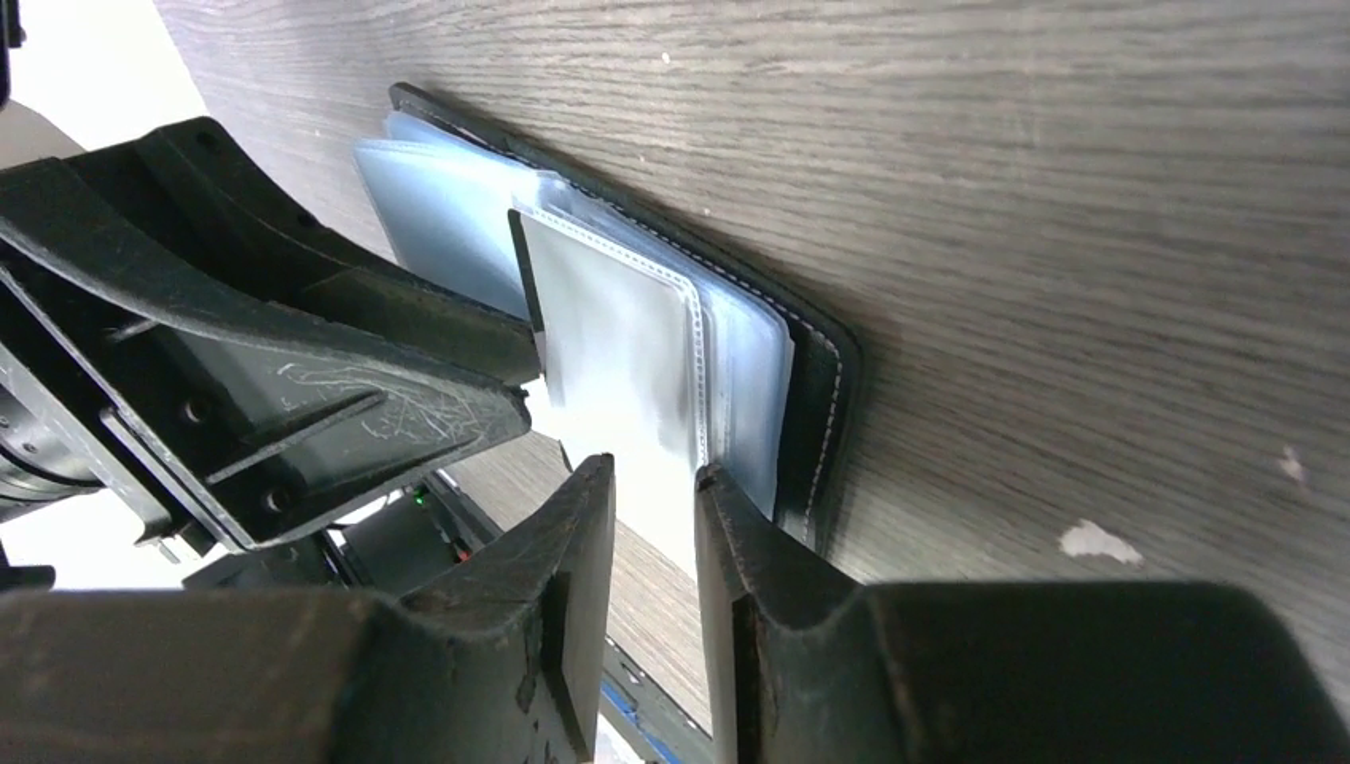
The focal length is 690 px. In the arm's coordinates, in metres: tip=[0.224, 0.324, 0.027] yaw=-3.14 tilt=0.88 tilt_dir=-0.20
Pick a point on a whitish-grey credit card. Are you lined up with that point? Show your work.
Whitish-grey credit card: pixel (615, 343)
Spot straight below the gripper: (713, 435)
Error right in the picture ≈ -0.022 m
Error up in the picture ≈ 0.019 m
Picture right, in the arm's axes = (cos(yaw), sin(yaw)) = (cos(-3.14), sin(-3.14)) = (-1.000, -0.002)
Picture up, in the arm's axes = (-sin(yaw), cos(yaw)) = (0.002, -1.000)
Move = error right · picture right + error up · picture up = -0.022 · (-1.000, -0.002) + 0.019 · (0.002, -1.000) = (0.022, -0.019) m
Target = tip + move = (0.224, 0.324) + (0.022, -0.019) = (0.246, 0.305) m
Length of the move = √(0.022² + (-0.019)²) = 0.029 m
Lined up (within 0.02 m)? 0.029 ≥ 0.02, so no
